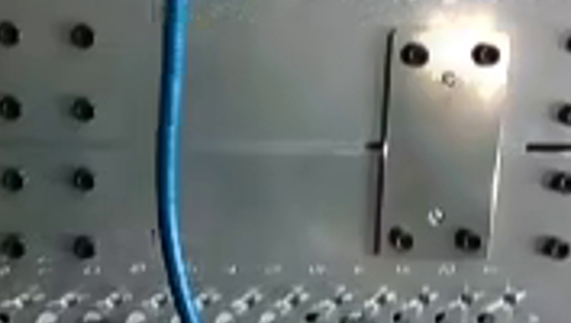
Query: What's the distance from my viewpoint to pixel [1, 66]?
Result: 39.9 cm.
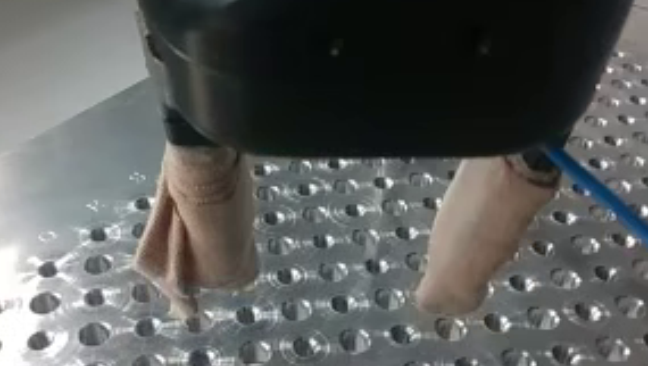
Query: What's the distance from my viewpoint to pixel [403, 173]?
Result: 25.7 cm.
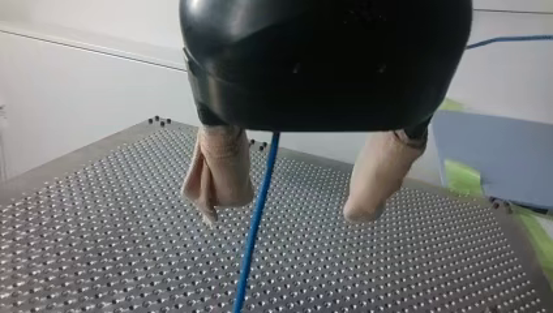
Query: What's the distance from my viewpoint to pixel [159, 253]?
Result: 49.1 cm.
